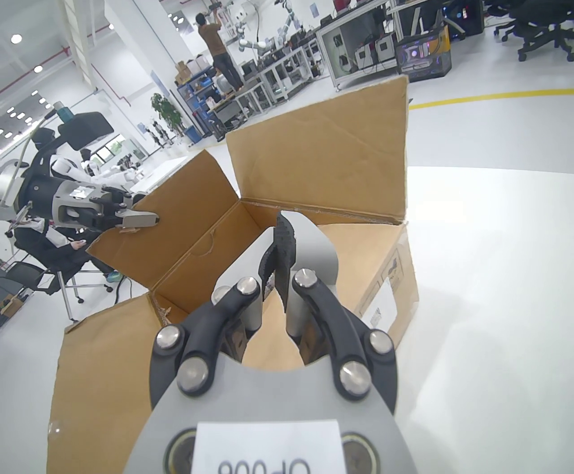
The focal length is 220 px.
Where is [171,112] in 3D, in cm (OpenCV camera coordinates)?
(-234.9, -261.5, 472.9)

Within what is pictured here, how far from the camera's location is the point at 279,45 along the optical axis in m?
4.040

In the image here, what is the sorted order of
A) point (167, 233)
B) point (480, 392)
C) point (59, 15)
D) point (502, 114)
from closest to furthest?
point (480, 392), point (167, 233), point (502, 114), point (59, 15)

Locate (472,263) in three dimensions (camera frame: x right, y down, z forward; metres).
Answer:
(0.224, 0.038, 0.231)

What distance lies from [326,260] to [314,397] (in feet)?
0.162

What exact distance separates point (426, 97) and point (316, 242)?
2553 millimetres

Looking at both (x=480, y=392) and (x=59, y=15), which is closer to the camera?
(x=480, y=392)

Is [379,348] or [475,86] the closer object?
[379,348]

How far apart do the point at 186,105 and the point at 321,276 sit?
5.622 metres

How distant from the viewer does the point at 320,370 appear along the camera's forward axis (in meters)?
0.060

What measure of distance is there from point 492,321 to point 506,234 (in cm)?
11.5

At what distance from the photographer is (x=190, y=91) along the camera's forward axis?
449.0cm

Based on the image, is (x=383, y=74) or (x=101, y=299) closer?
(x=101, y=299)

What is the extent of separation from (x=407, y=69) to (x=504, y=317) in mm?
2981

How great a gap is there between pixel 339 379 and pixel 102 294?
121.94 inches

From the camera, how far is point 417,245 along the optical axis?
28.5 cm

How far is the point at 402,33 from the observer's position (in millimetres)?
2224

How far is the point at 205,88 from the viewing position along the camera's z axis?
14.775 feet

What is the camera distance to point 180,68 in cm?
433.4

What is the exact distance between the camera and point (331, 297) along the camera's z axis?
78mm

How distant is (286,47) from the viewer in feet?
12.974

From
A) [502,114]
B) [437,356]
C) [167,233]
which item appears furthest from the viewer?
[502,114]

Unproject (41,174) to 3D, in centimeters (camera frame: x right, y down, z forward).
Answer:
(-29.5, -7.0, 25.3)
